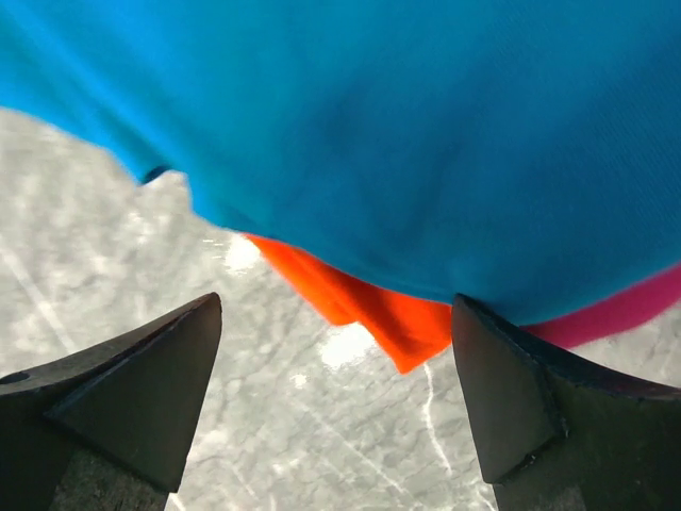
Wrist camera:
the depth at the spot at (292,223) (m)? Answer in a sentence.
Along the camera's viewing axis, the spot at (292,223) is 0.117 m out.
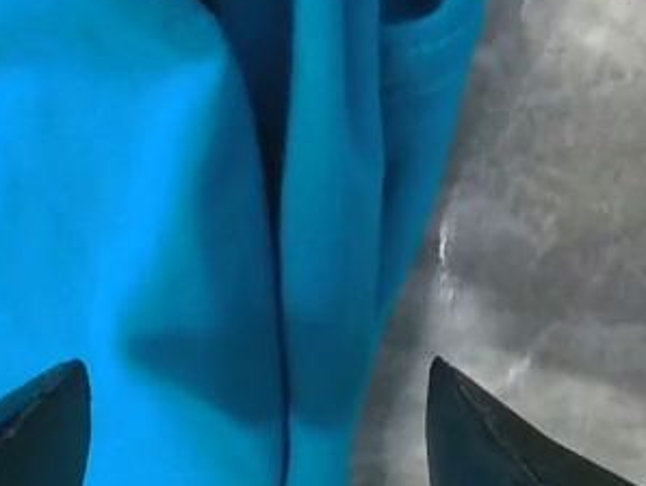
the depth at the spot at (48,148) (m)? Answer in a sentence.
Along the camera's viewing axis, the spot at (48,148) is 0.165 m out.
